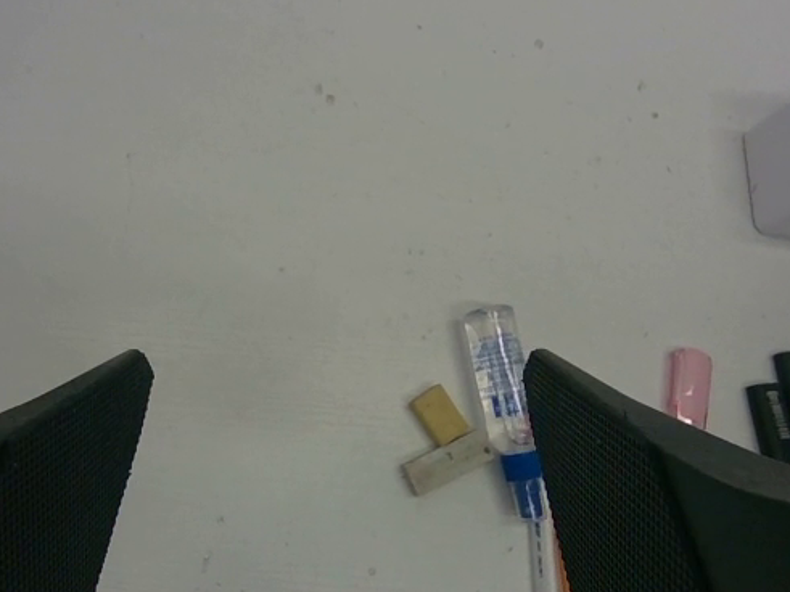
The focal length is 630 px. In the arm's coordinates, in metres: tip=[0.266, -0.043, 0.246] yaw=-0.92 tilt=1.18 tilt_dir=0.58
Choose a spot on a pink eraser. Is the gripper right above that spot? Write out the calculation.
Pink eraser: at (687, 362)
Going straight down, the gripper lands at: (276, 459)
Gap right in the picture ≈ 0.275 m
Gap up in the picture ≈ 0.066 m
Picture right, in the arm's axes = (cos(yaw), sin(yaw)) = (cos(-0.92), sin(-0.92)) = (0.606, -0.796)
Picture up, in the arm's axes = (-sin(yaw), cos(yaw)) = (0.796, 0.606)
Move = gap right × picture right + gap up × picture up = 0.275 × (0.606, -0.796) + 0.066 × (0.796, 0.606) = (0.219, -0.179) m
Target = tip + move = (0.266, -0.043) + (0.219, -0.179) = (0.485, -0.222) m
Length of the move = √(0.219² + (-0.179)²) = 0.283 m
Lined up (within 0.02 m)? 0.283 ≥ 0.02, so no
